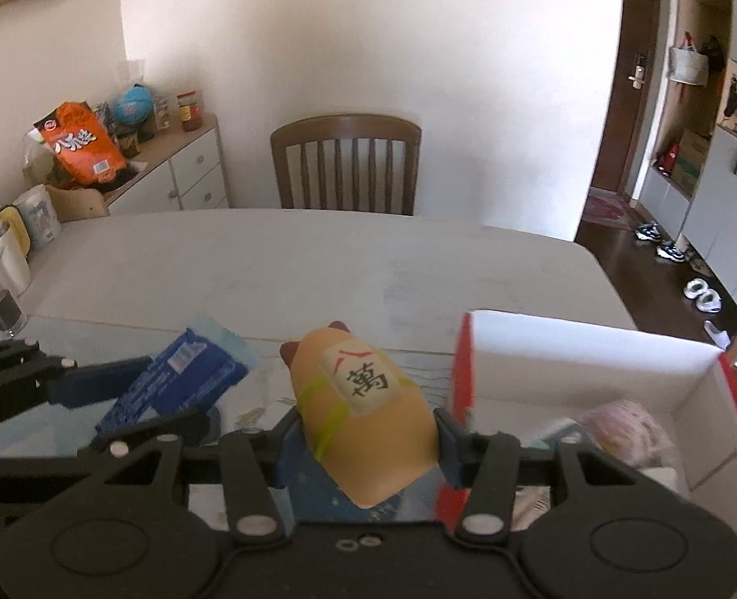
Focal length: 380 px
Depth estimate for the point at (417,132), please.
Close to 105.2 centimetres.
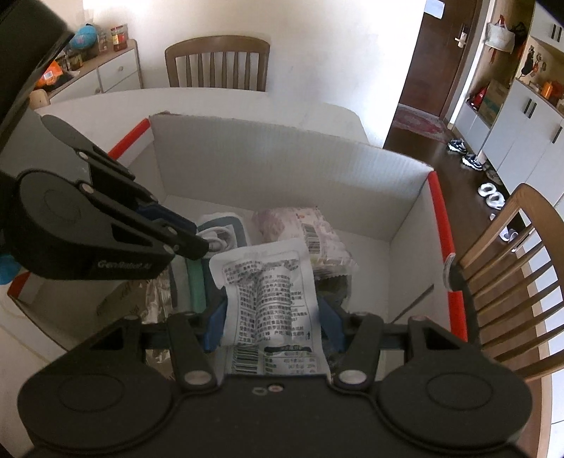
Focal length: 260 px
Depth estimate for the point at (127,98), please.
Close to 49.0 centimetres.
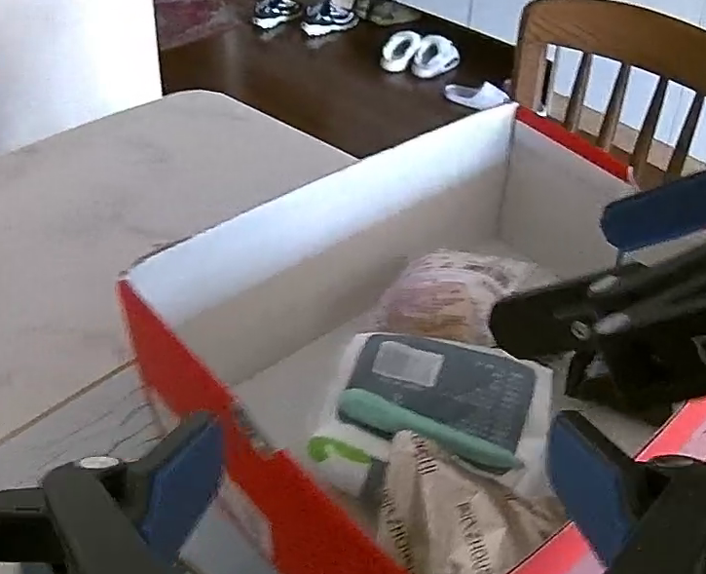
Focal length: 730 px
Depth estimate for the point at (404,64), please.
Close to 235.4 centimetres.
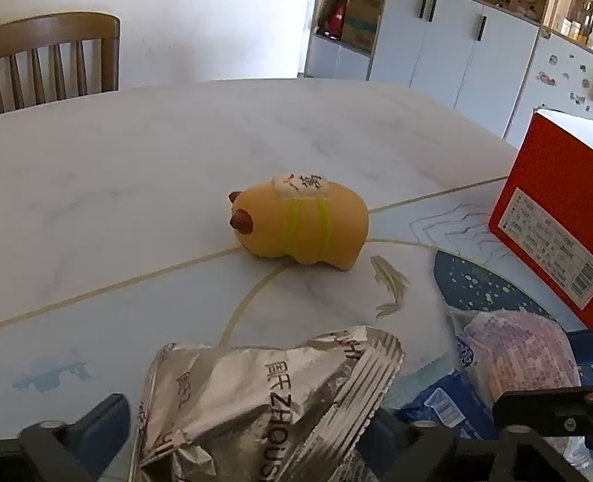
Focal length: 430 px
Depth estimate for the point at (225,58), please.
Close to 115.3 centimetres.
